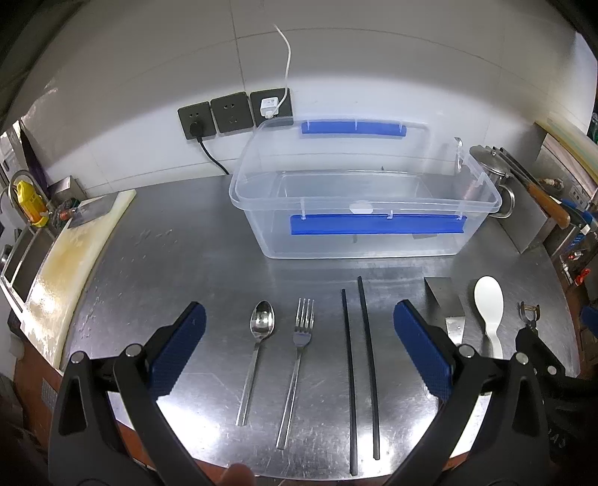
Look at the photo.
Operator: how far between point (478,119) and point (316,103)
(Unit: metres)
Robot: My estimate is 0.429 m.
Operator: What's the distance from my viewpoint to point (316,103), in metres?
Robot: About 0.450 m.
Operator: Point (432,138) and point (225,143): distance, in metres?
Robot: Best guess: 0.528 m.
Operator: What's the range from the camera to point (286,206), in metres?
Robot: Around 0.282 m.
Operator: how far point (286,206) from point (228,407)
(Unit: metres)
Robot: roughly 0.283 m
Operator: i need the depth for point (432,138)
(Unit: metres)
Robot: 0.466 m.
